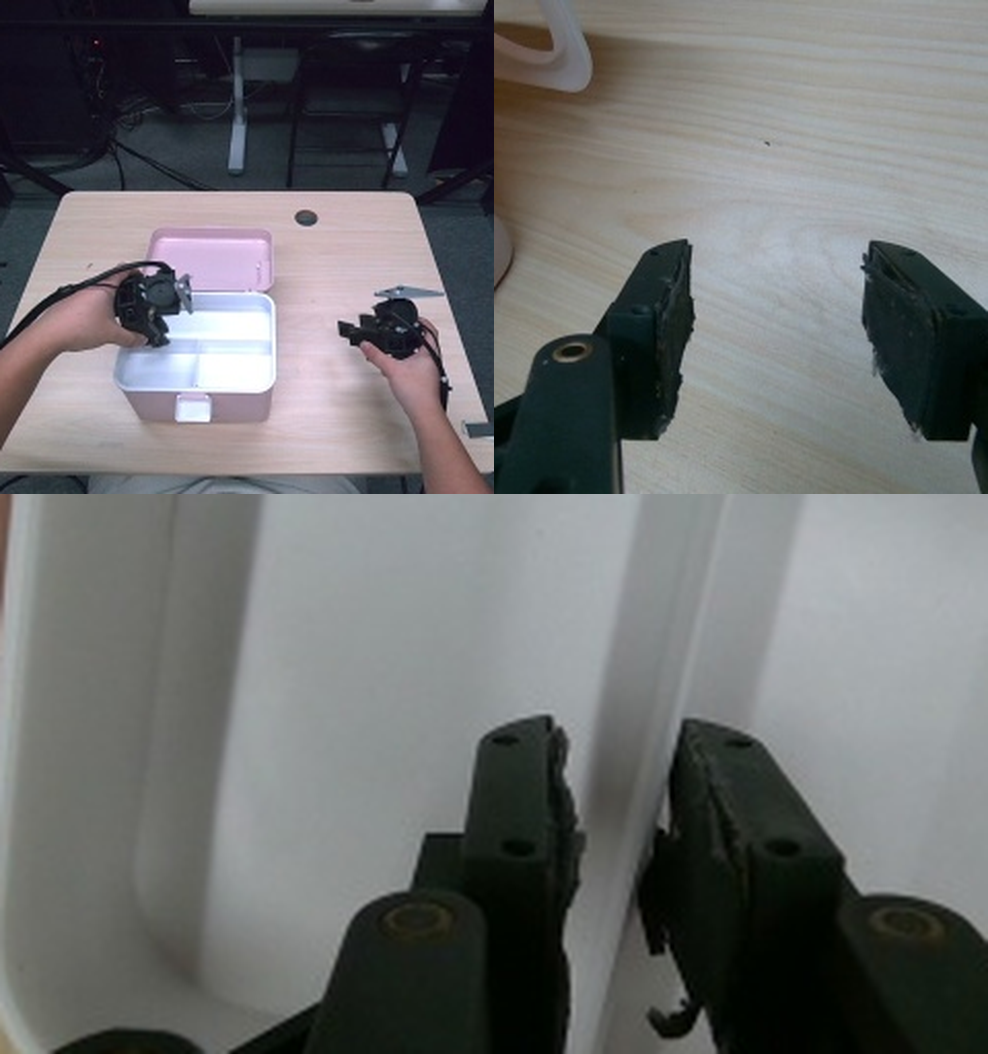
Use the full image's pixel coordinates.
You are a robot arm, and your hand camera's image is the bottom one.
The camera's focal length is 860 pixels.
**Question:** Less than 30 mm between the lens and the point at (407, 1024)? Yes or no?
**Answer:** no

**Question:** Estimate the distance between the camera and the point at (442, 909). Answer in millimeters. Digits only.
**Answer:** 75

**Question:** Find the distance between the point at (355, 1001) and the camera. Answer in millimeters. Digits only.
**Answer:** 64

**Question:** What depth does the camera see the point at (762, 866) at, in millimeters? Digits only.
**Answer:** 77

